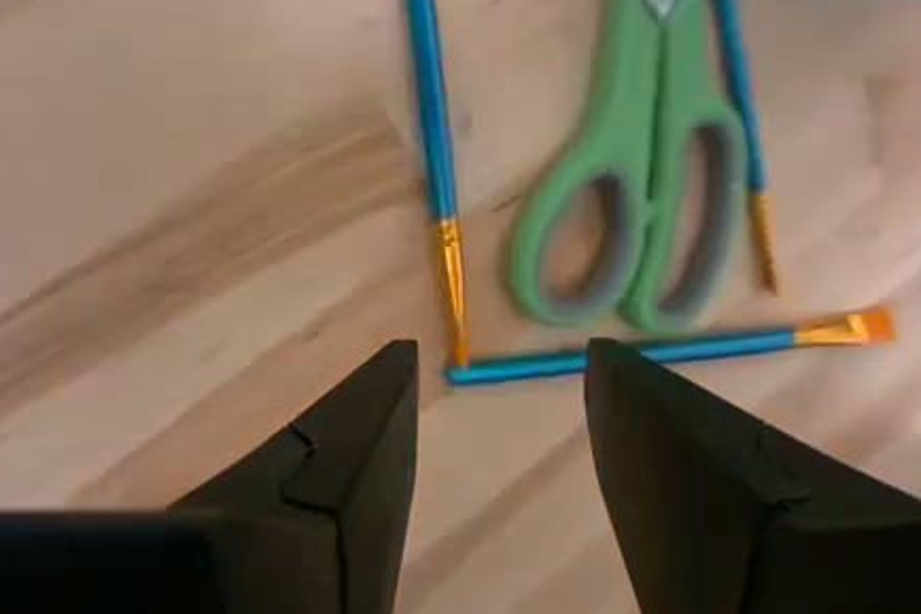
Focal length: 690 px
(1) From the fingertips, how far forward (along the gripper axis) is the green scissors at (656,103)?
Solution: about 8.9 cm
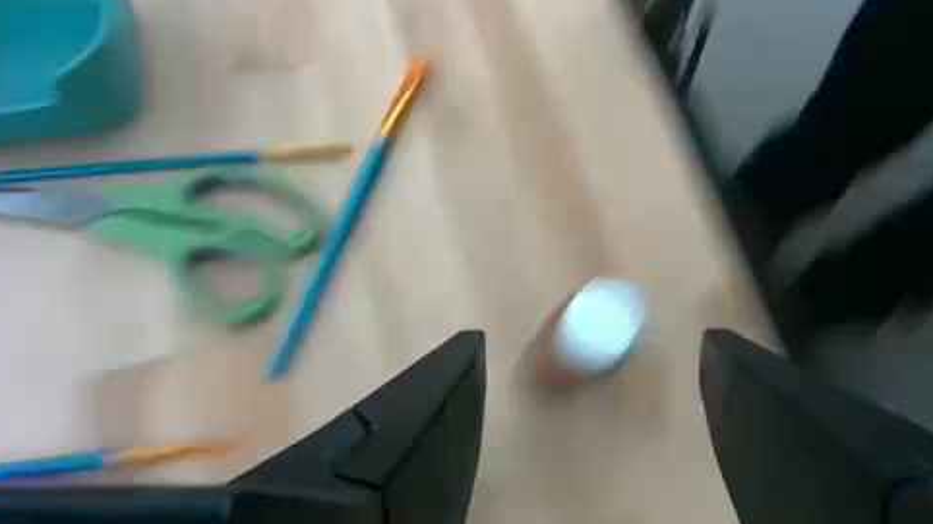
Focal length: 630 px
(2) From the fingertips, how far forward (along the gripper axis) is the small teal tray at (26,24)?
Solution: about 24.0 cm
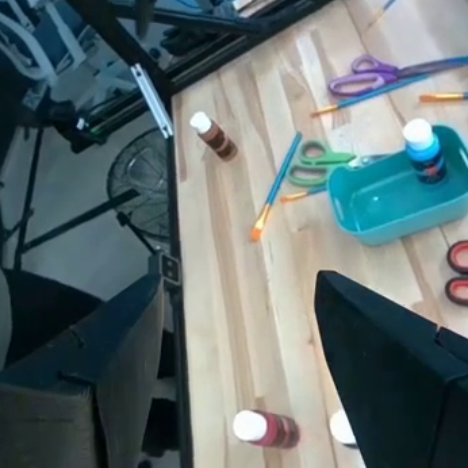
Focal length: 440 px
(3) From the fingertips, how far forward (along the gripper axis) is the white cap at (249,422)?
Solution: about 23.5 cm
